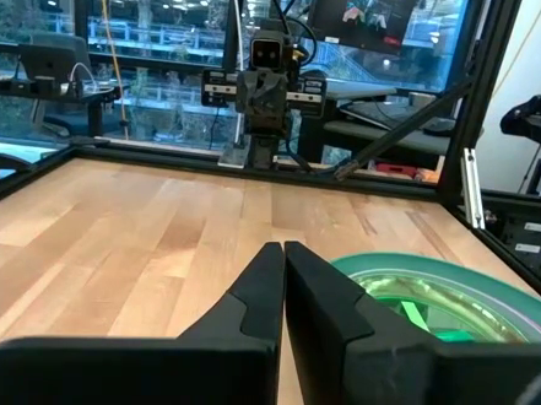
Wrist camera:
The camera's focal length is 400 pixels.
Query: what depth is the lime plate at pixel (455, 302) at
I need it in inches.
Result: 14.8
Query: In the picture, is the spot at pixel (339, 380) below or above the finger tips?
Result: below
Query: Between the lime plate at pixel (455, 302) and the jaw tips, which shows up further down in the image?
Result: the lime plate at pixel (455, 302)
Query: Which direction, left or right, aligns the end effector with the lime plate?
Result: right
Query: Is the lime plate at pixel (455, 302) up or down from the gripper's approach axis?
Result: down
